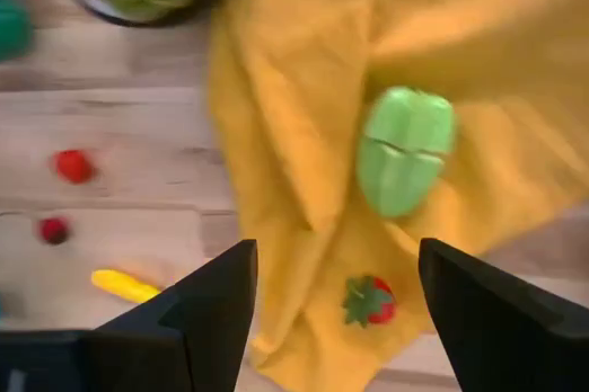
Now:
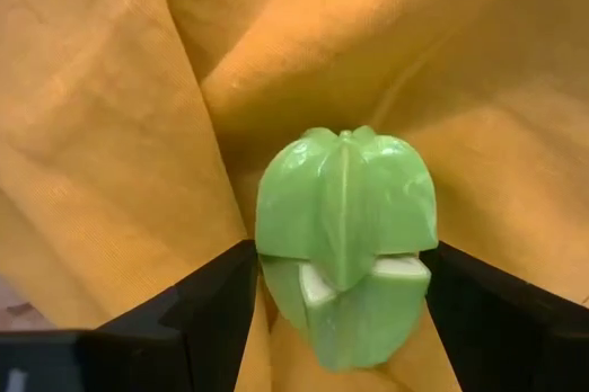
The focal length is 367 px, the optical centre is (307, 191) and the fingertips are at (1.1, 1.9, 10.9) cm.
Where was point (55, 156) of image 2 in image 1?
[281, 61]
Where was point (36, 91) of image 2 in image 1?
[294, 28]
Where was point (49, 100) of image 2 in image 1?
[295, 33]
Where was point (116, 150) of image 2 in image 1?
[316, 67]
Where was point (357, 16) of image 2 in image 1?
[446, 36]
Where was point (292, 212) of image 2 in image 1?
[387, 120]
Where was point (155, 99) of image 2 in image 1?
[348, 48]
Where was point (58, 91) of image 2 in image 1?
[304, 31]
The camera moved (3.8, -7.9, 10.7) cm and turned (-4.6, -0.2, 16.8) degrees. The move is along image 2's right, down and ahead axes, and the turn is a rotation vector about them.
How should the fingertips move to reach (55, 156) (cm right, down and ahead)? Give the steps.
Same point in image 1: (281, 61)
Lens distortion: small
With the camera's turn undone = (281, 61) rotated by (4.6, 0.2, -16.8) degrees = (240, 41)
Parallax in x = 240 - 55 = 185 px
Pixels from centre = 240 - 307 = -67 px
Depth = (focal length · move right - pixels from centre · move ahead) / parallax = (367 · 3.8 - (-67) · 10.7) / 185 = (1394.6 - (-716.9)) / 185 = 2111.5 / 185 = 11.4 cm
Right of the camera = (x - centre x) · depth / focal length = (55 - 307) · 11.4 / 367 = -7.8 cm
Down from the camera = (y - centre y) · depth / focal length = (156 - 191) · 11.4 / 367 = -1.1 cm
Offset = (right, down, depth) - fingertips = (-7.8, -1.1, 11.4) - (1.1, 1.9, 10.9) = (-8.9, -3.0, 0.5) cm
Would the fingertips close on that exact spot? no
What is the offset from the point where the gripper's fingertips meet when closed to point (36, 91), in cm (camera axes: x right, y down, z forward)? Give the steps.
Same point in image 1: (294, 28)
Lens distortion: small
With the camera's turn undone = (294, 28) rotated by (4.6, 0.2, -16.8) degrees = (242, 3)
Parallax in x = 242 - 36 = 206 px
Pixels from centre = 242 - 307 = -65 px
Depth = (focal length · move right - pixels from centre · move ahead) / parallax = (367 · 3.8 - (-65) · 10.7) / 206 = (1394.6 - (-695.5)) / 206 = 2090.1 / 206 = 10.1 cm
Right of the camera = (x - centre x) · depth / focal length = (36 - 307) · 10.1 / 367 = -7.5 cm
Down from the camera = (y - centre y) · depth / focal length = (91 - 191) · 10.1 / 367 = -2.8 cm
Offset = (right, down, depth) - fingertips = (-7.5, -2.8, 10.1) - (1.1, 1.9, 10.9) = (-8.6, -4.7, -0.8) cm
Would the fingertips close on that exact spot? no
